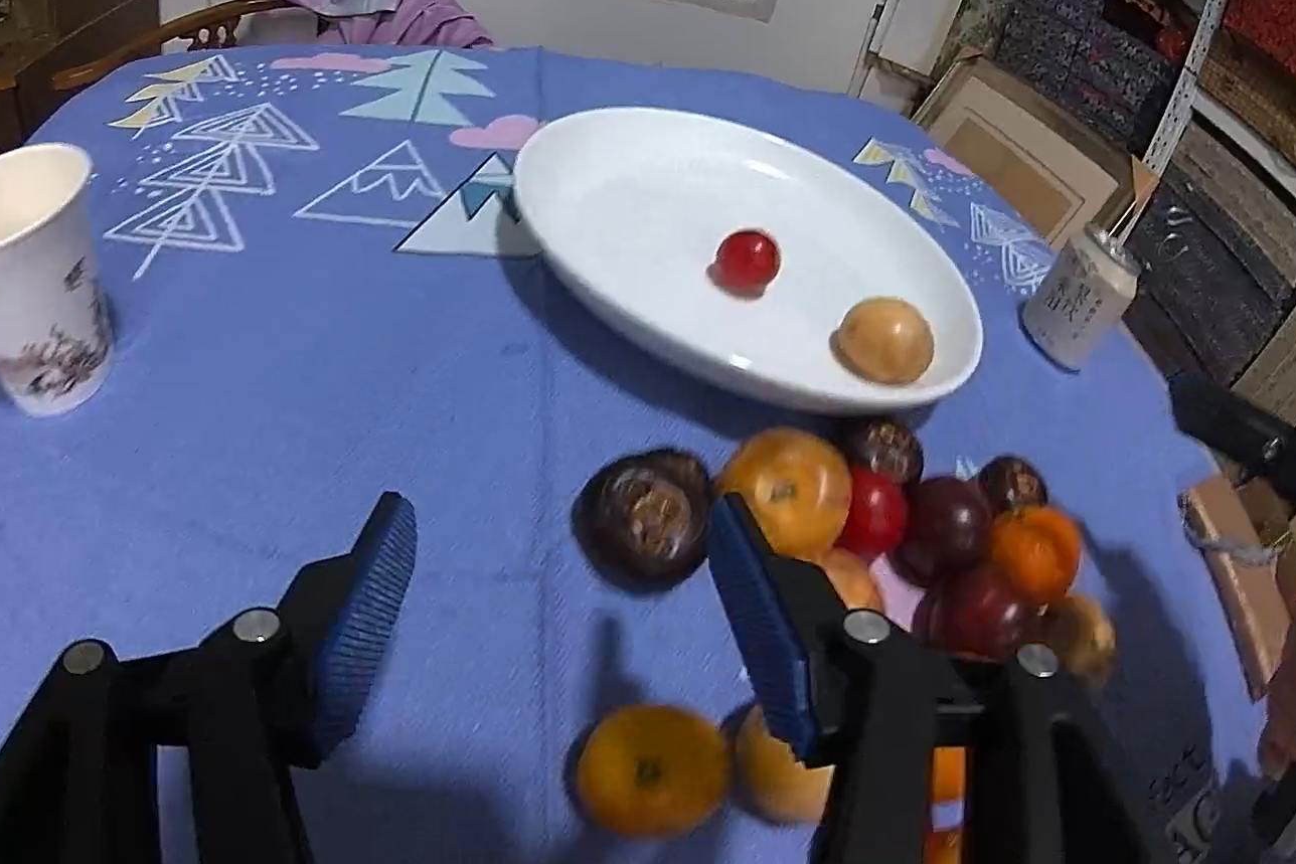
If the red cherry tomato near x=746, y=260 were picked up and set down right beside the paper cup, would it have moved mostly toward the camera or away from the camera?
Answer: Toward the camera.
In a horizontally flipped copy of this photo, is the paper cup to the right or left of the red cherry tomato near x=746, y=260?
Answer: Right.
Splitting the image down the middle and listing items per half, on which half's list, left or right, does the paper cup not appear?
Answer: Right.
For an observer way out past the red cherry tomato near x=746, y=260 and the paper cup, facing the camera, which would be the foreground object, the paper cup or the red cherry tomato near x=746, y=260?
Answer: The red cherry tomato.
